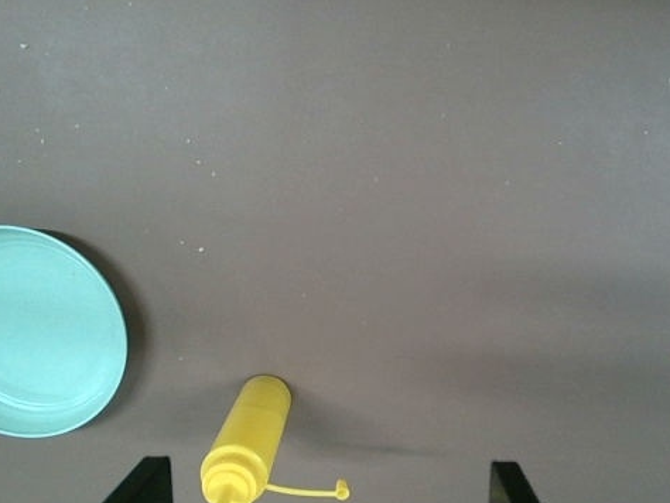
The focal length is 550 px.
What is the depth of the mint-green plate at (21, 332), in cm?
52.1
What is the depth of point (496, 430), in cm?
51.6
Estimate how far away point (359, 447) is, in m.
0.526
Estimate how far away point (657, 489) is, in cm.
52.6
